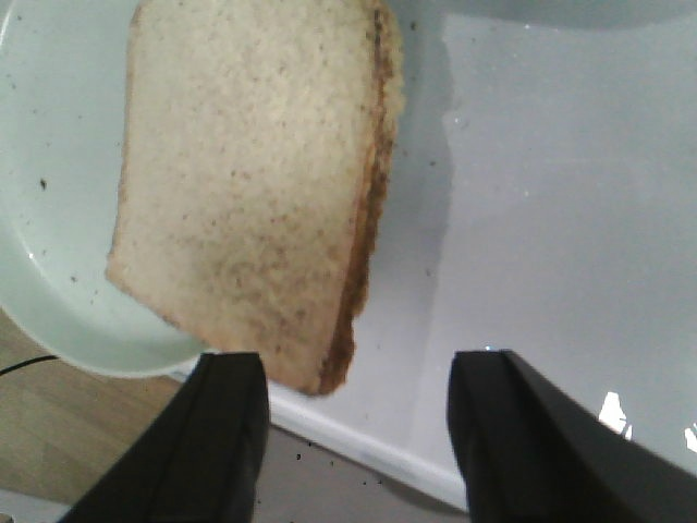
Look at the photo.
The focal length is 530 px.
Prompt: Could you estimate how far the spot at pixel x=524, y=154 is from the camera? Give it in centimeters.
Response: ~16.2 cm

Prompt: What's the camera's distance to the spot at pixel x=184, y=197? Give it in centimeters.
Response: ~17.6 cm

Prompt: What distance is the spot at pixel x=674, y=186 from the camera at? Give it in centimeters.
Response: ~14.7 cm

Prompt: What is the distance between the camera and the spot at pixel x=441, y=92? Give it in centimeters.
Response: ~17.0 cm

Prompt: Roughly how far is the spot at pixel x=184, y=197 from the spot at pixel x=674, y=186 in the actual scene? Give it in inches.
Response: ~5.7 in

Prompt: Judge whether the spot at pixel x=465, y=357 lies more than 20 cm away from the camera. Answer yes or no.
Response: no

